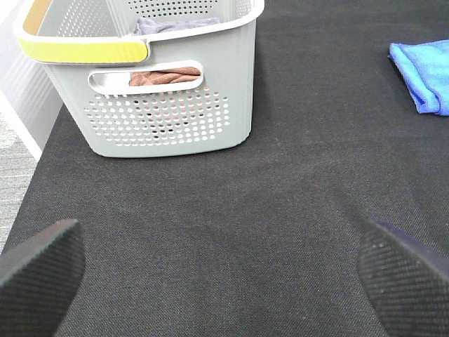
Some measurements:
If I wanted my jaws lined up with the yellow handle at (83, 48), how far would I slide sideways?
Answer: Close to 12.0 cm to the left.
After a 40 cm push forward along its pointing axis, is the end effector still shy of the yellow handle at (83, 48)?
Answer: nope
